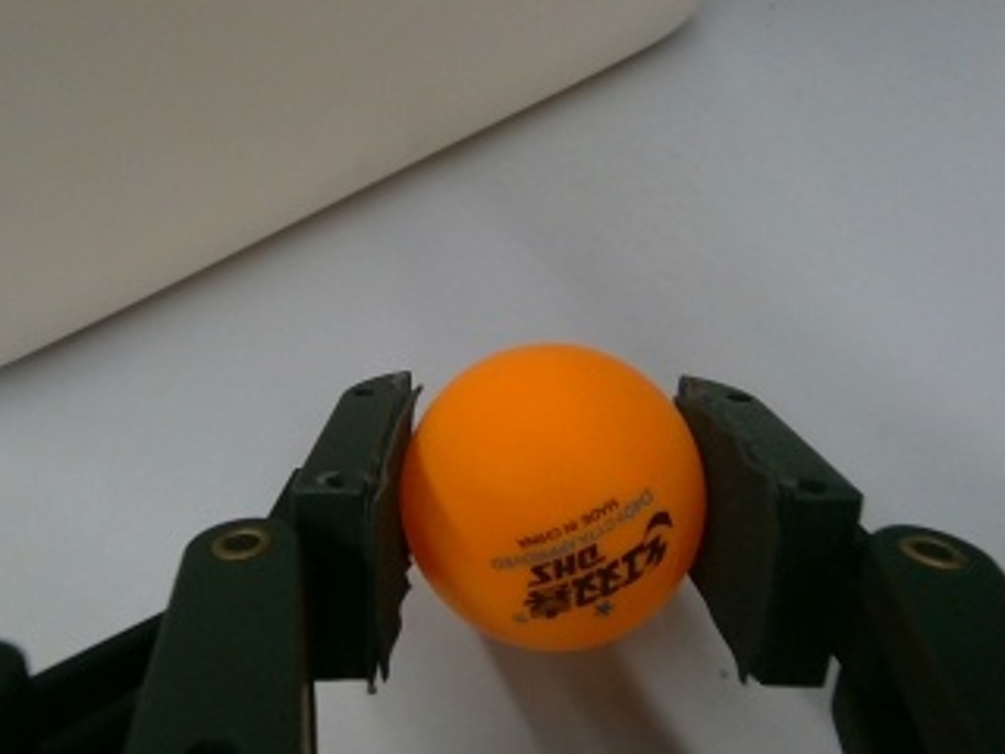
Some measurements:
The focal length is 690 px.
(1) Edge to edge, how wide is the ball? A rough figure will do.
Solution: 33 mm
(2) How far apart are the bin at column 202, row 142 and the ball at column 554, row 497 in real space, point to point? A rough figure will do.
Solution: 109 mm
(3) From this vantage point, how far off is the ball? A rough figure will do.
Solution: 63 mm
